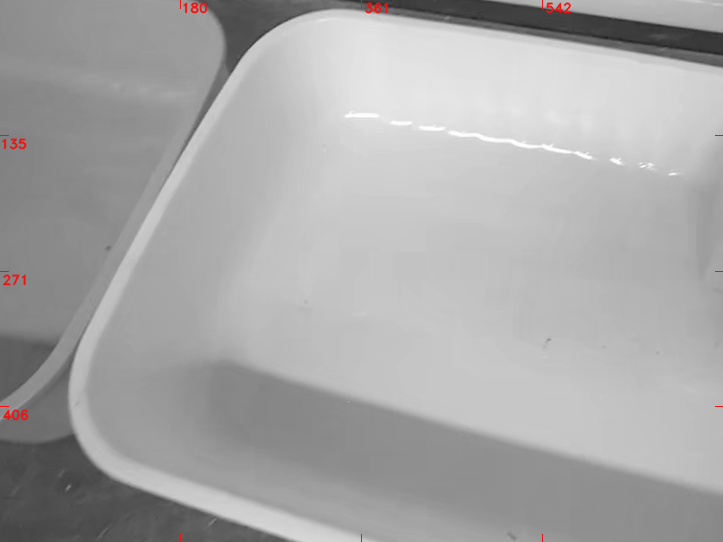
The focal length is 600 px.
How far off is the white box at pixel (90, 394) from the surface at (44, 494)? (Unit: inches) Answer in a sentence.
It comes to 3.9 in.
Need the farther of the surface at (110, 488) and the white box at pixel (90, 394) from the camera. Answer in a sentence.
The surface at (110, 488) sits farther back.
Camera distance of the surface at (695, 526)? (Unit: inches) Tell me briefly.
Looks like 10.1 in.
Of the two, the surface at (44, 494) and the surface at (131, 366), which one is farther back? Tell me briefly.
Farther: the surface at (44, 494)
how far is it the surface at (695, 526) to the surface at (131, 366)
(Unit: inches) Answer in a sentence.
I get 10.7 in.
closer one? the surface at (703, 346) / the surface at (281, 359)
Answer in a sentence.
Pretty sure it's the surface at (703, 346).
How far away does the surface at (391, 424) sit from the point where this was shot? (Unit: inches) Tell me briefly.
12.7 in or so.
